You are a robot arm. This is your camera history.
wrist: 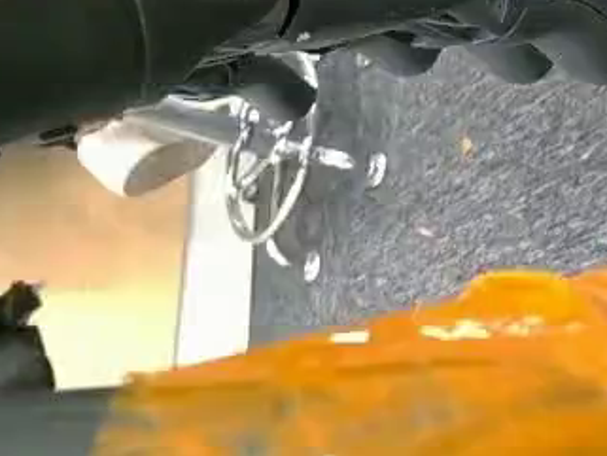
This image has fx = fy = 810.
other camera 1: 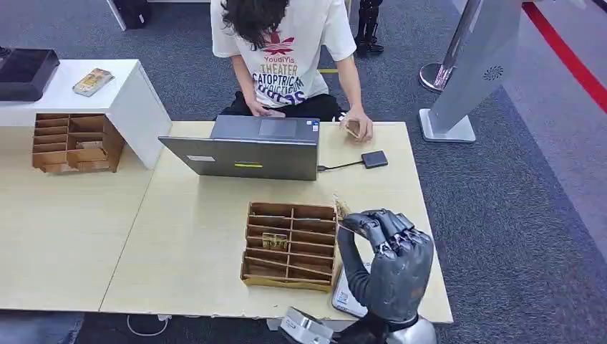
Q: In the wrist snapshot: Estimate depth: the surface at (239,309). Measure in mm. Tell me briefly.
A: Roughly 1068 millimetres from the viewpoint.
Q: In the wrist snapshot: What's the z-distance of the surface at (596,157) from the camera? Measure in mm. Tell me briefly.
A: Around 634 millimetres.
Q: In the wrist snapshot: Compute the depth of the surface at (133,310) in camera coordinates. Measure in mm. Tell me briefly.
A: Depth: 1014 millimetres.
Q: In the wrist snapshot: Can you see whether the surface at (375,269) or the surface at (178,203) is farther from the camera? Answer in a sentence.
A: The more distant is the surface at (178,203).
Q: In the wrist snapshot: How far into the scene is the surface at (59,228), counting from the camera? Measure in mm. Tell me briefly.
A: 1016 millimetres from the camera.
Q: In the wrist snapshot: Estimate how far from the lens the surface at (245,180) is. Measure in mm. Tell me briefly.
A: Depth: 1054 millimetres.
